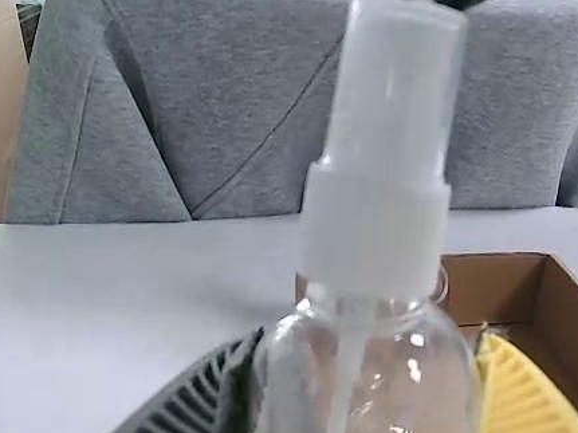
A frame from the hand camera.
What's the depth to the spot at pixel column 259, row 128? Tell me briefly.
The range from the camera to the spot at pixel column 259, row 128 is 48.4 cm.
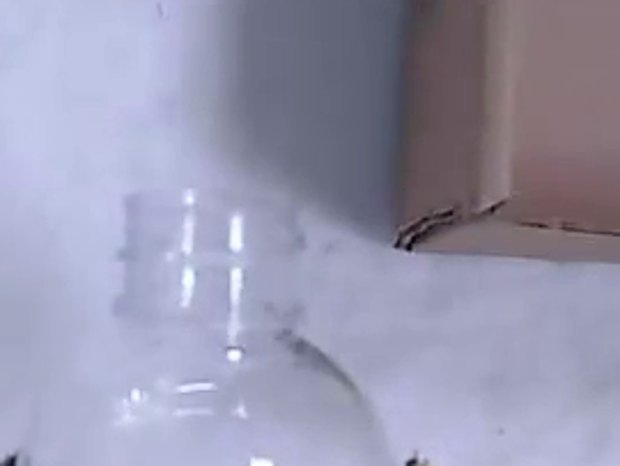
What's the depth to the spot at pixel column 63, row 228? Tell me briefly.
The range from the camera to the spot at pixel column 63, row 228 is 19.1 cm.
